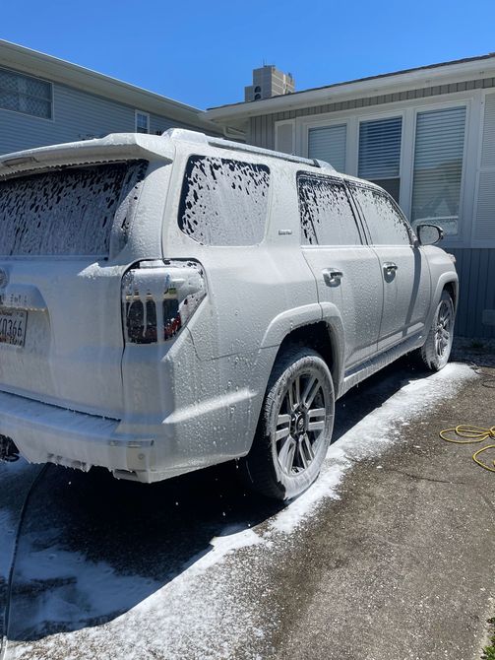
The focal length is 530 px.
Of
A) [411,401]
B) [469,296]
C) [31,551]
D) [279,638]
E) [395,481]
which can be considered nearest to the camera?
[279,638]

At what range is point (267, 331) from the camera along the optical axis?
2.61 meters

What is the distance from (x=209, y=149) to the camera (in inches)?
103

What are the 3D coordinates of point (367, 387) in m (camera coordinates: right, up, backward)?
(1.24, -0.60, -5.46)

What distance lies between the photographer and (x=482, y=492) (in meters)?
3.22

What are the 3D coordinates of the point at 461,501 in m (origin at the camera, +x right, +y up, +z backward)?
(1.25, -1.01, -3.10)

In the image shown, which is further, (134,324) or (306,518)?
(306,518)

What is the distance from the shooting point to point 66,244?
2438 millimetres

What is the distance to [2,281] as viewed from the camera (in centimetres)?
252

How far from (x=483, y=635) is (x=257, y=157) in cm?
251

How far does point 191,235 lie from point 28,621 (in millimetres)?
1755

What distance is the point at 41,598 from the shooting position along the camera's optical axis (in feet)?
7.59

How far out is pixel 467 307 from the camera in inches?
320

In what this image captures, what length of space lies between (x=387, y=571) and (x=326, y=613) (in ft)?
1.37

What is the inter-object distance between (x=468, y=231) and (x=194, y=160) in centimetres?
677

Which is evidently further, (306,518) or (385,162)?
(385,162)

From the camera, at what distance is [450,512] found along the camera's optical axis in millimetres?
2971

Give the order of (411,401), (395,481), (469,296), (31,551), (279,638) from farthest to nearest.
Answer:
(469,296) > (411,401) > (395,481) > (31,551) > (279,638)

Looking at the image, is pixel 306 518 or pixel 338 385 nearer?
pixel 306 518

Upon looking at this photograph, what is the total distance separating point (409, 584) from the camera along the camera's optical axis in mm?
2357

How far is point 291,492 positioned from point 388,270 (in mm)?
2012

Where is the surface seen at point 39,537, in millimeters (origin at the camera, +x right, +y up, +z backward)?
(-1094, -1091, -2781)

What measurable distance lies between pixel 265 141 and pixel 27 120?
605cm
